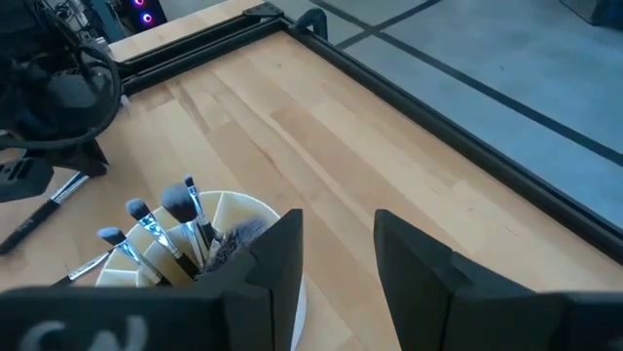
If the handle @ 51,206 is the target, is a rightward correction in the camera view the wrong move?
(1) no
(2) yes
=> 2
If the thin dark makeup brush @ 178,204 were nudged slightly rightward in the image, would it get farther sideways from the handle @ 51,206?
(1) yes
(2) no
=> 1
